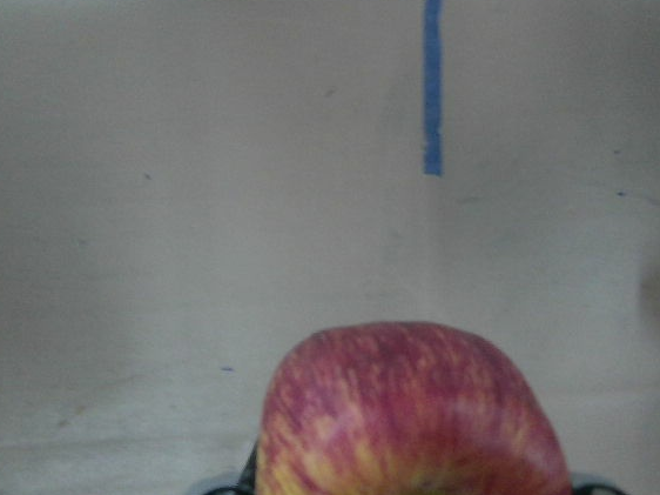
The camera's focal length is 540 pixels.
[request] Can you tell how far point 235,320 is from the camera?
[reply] I'd say 296 mm.
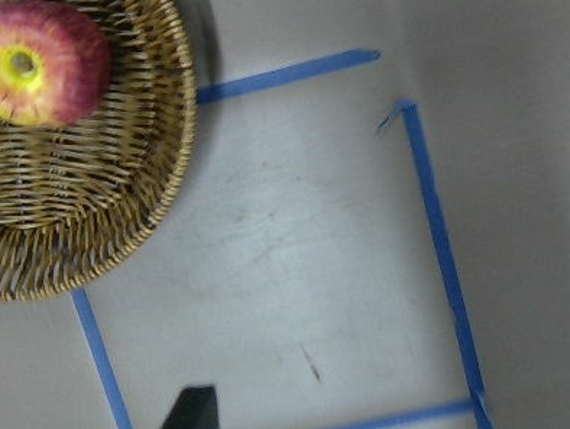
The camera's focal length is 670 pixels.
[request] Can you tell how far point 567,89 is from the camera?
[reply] I'd say 377 mm.
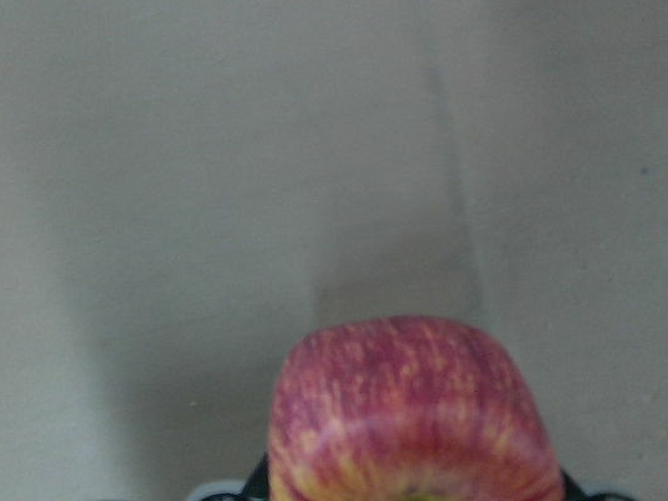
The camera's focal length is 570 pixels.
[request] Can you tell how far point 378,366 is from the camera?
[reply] I'd say 109 mm.
